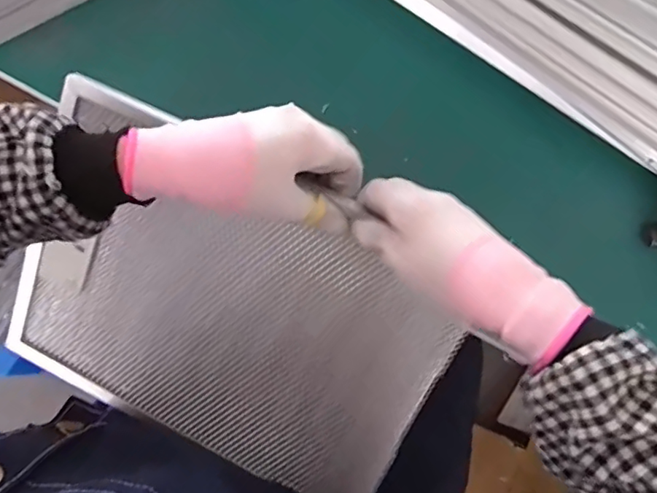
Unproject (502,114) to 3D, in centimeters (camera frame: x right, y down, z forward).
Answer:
(20.3, -15.4, 62.6)

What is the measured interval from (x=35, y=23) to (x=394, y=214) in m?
0.483

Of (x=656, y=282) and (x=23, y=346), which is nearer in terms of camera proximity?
(x=23, y=346)

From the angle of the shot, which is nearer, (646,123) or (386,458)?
(386,458)

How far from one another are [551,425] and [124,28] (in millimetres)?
596

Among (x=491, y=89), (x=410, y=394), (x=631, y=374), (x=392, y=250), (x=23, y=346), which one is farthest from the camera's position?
(x=491, y=89)

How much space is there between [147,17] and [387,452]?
53.2 cm

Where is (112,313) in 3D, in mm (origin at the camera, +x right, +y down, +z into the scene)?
(-182, 56, 476)

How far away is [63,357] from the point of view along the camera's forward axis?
49.7 centimetres

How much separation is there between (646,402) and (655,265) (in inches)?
12.82

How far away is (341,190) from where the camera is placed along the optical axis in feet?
1.286

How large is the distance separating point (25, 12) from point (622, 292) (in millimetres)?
695

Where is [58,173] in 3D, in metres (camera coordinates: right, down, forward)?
(-0.153, -0.042, 0.316)

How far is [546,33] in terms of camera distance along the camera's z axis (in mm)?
539

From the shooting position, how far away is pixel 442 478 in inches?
25.21

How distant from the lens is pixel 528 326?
308 mm

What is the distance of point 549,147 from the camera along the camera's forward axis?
612 mm

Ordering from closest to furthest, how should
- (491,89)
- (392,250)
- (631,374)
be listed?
(631,374), (392,250), (491,89)

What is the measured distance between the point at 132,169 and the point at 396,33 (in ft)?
1.383

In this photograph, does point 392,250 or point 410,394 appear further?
point 410,394

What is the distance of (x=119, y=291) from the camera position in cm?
47.0

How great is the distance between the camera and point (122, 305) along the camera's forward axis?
47.4 centimetres

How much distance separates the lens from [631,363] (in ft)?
0.929
